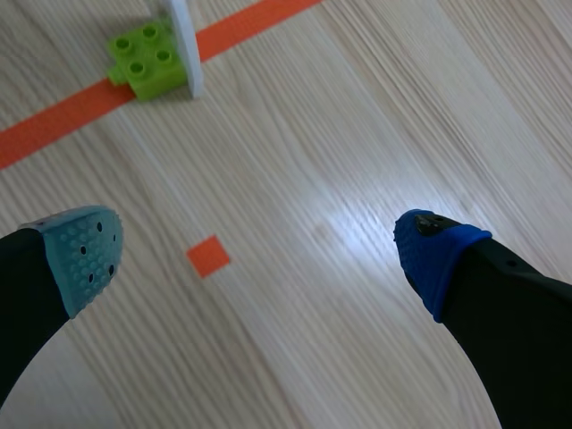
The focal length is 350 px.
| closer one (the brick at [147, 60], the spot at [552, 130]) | brick at [147, 60] |
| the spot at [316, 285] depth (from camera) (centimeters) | 21.9 |
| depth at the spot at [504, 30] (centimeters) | 27.4 |
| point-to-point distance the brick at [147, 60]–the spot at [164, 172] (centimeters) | 6.5 |
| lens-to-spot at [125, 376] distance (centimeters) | 19.3 |
